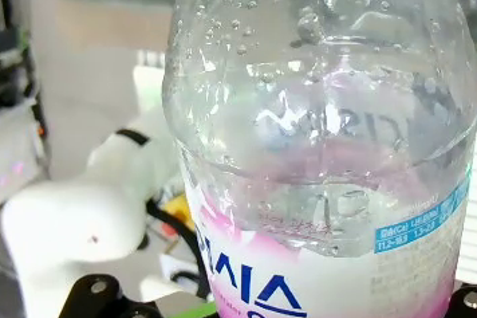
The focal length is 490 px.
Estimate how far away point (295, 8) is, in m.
0.075
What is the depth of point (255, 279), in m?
0.088
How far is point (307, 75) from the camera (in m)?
0.074
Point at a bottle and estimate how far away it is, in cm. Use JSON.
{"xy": [320, 81], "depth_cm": 7.4}
